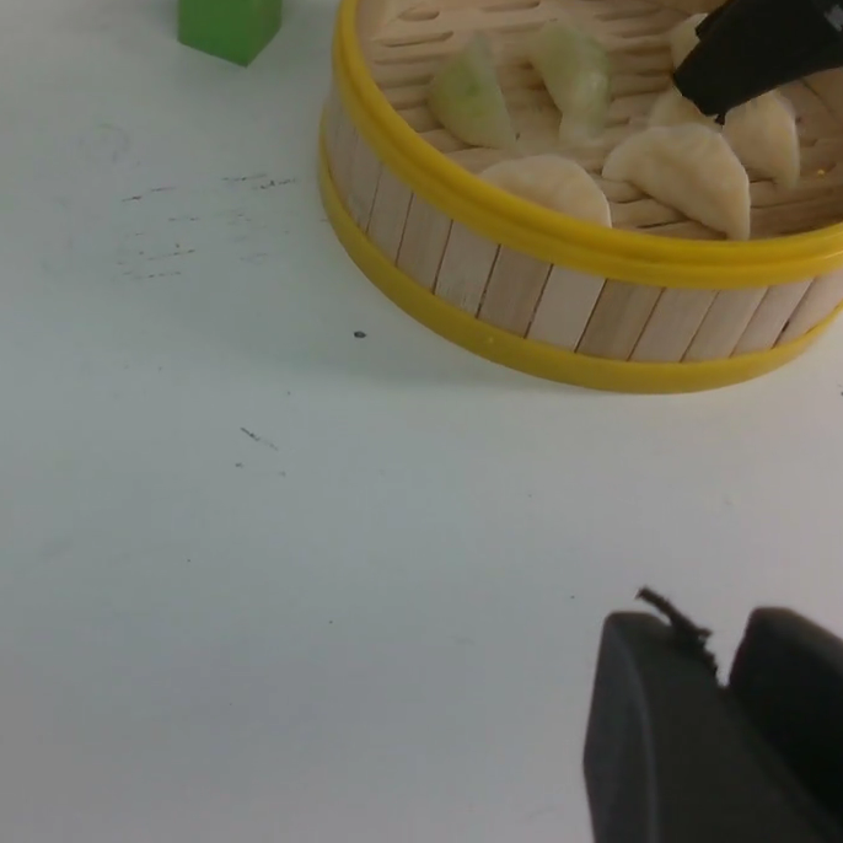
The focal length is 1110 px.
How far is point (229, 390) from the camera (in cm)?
39.3
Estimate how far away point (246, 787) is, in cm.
30.4
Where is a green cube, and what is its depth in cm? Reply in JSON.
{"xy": [223, 23], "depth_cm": 49.2}
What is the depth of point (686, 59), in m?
0.452
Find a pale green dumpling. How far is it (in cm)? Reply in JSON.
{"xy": [468, 107], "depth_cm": 43.2}
